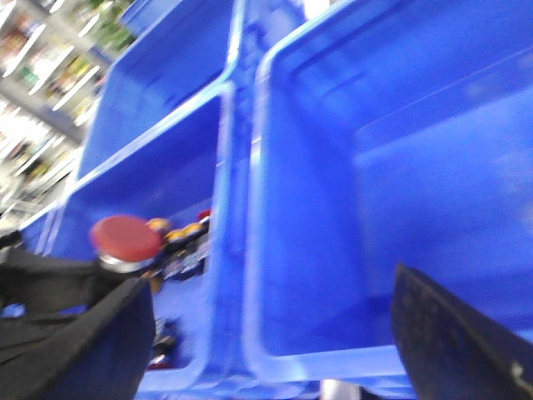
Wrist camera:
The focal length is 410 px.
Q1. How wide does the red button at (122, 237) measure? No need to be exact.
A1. ~4 cm

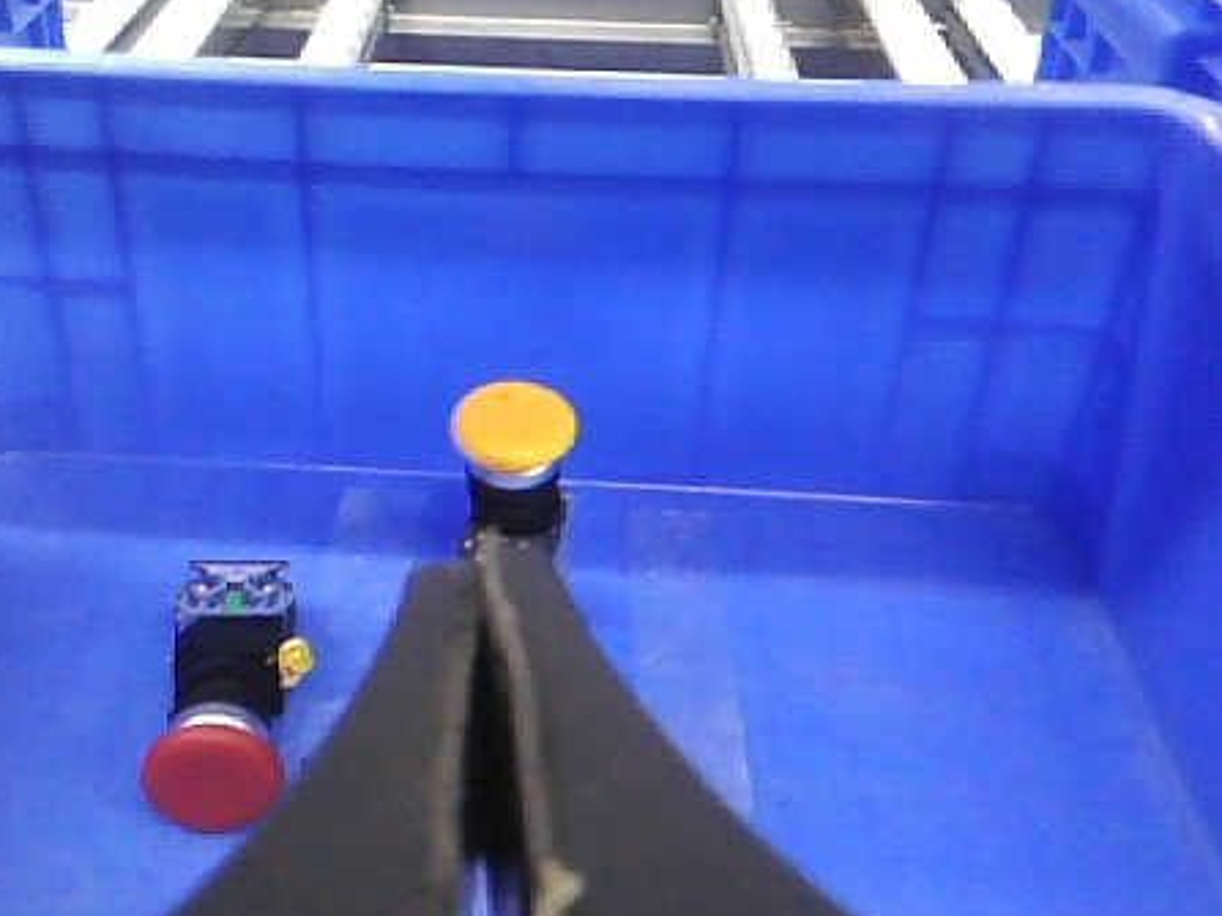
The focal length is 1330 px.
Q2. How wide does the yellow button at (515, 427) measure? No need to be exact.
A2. ~4 cm

